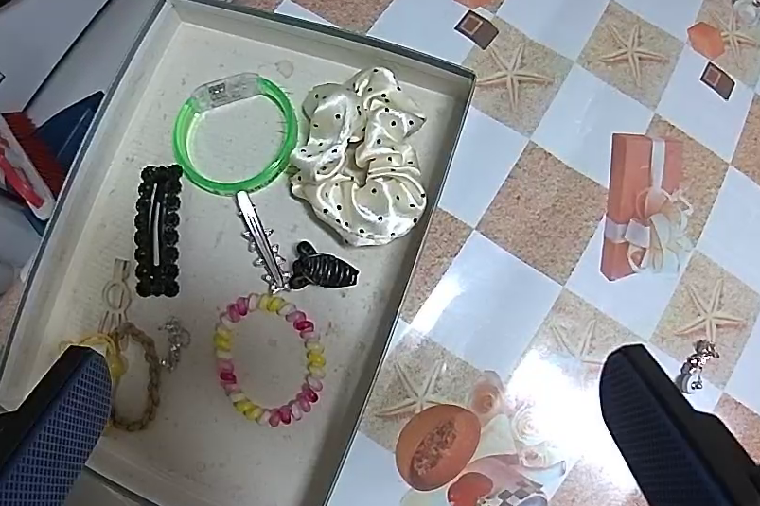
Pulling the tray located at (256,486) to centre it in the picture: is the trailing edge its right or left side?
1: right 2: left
2: left
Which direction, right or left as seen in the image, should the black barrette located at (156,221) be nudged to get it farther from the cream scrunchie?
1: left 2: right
1: left
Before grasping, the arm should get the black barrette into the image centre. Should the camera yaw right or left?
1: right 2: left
2: left
